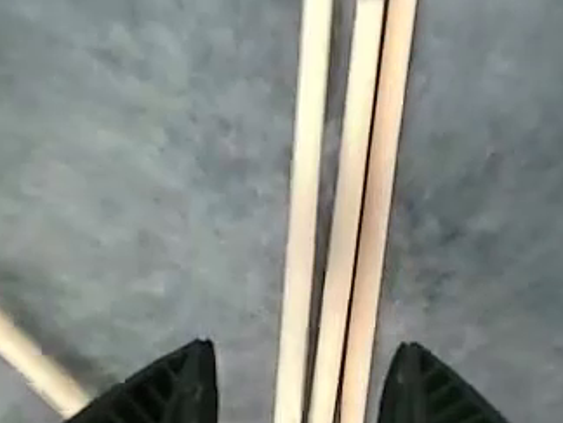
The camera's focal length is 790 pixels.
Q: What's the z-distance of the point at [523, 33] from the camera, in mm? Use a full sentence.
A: Seen from the camera, the point at [523, 33] lies at a depth of 177 mm.
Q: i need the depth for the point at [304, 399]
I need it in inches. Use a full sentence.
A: In camera coordinates, the point at [304, 399] has a depth of 7.2 in.
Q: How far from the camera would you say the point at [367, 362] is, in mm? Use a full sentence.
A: The point at [367, 362] sits 182 mm from the camera.
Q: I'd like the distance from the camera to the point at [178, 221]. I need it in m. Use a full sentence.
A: In camera coordinates, the point at [178, 221] has a depth of 0.175 m.
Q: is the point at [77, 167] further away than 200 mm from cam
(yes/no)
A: no
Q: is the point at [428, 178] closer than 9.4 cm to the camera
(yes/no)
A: no
